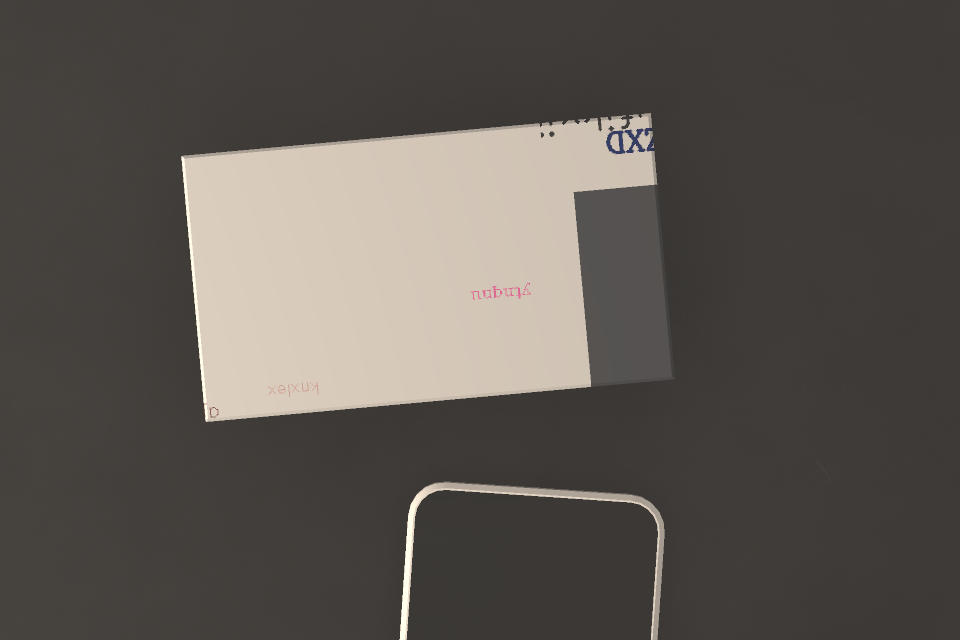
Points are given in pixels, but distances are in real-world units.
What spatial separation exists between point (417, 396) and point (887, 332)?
15.5cm

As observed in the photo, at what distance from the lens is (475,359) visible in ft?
2.077

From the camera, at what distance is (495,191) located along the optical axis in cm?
63.3

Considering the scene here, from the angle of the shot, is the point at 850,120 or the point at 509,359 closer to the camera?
the point at 509,359

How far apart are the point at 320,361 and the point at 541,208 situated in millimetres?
68

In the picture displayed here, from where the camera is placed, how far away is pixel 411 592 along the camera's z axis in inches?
27.70

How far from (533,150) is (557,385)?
6.0 centimetres

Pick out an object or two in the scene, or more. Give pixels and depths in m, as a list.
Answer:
- box [428,267]: 0.633 m

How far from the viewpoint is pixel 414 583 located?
0.704 meters

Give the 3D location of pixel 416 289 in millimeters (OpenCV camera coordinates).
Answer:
(-16, -8, 633)

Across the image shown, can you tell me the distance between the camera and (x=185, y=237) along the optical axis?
0.712 metres

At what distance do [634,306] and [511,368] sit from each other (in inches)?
1.37

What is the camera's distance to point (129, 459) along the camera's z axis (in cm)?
71.2

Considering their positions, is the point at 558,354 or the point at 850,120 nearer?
the point at 558,354

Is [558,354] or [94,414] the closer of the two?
[558,354]

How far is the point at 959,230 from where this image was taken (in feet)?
2.336

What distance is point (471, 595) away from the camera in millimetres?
704

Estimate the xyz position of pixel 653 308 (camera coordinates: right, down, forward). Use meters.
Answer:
(0.044, -0.003, 0.633)
